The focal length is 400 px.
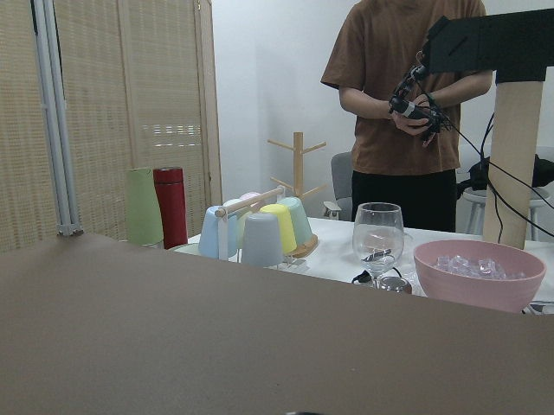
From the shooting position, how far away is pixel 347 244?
41.78 inches

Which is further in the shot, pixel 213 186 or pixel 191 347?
pixel 213 186

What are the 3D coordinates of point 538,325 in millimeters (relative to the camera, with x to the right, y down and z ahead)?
(282, 125, 432)

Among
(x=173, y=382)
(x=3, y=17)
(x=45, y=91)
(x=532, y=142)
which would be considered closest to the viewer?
(x=173, y=382)

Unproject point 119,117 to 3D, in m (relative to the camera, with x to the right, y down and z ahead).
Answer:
(-0.605, -0.357, 1.547)

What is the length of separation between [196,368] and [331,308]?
181mm

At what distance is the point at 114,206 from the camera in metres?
1.561

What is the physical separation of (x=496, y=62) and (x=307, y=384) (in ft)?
2.962

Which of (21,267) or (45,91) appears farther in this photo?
(45,91)

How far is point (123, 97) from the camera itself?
155.1 cm

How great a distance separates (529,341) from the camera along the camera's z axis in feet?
1.328

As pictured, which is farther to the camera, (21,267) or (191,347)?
(21,267)

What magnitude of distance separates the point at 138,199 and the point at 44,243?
0.633 ft

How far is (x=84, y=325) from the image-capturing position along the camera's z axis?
0.459m

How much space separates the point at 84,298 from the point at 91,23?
1.203 metres

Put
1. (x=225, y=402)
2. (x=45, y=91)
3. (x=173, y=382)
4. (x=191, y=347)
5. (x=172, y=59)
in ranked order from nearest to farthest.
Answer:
(x=225, y=402) < (x=173, y=382) < (x=191, y=347) < (x=45, y=91) < (x=172, y=59)

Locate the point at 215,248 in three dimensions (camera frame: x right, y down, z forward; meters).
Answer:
(-0.113, 0.070, 0.729)

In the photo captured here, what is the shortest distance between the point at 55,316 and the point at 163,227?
393 millimetres

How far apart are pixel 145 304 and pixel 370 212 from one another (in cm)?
33.0

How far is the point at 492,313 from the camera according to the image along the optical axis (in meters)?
0.464

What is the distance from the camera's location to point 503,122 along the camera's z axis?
0.952 metres

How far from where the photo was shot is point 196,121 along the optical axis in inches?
75.40

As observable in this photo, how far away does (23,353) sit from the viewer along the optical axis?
0.404 meters
